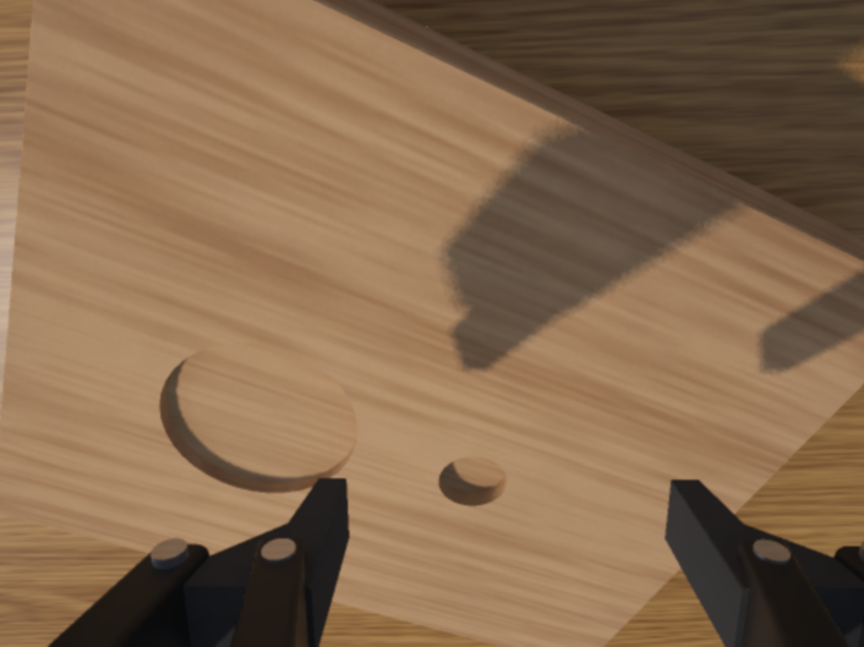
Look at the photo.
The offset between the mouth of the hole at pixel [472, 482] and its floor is 0.4 cm.
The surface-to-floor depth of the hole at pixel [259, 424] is 0.4 cm.
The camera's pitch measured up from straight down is 32°.
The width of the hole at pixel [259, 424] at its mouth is 4.5 cm.
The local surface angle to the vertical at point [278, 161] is 90°.
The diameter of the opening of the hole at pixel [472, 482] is 1.7 cm.
